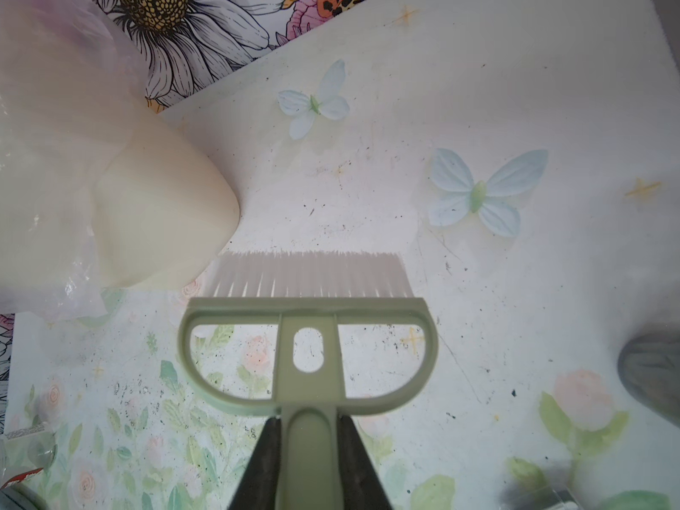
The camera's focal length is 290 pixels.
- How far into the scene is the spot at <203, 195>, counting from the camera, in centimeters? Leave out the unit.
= 33.4
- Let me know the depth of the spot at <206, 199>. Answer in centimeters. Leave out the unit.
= 33.9
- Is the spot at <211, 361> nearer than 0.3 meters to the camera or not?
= No.
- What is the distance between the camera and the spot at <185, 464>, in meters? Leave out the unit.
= 0.366
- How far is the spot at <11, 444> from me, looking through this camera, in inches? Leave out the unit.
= 15.9
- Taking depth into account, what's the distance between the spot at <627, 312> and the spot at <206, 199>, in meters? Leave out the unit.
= 0.425
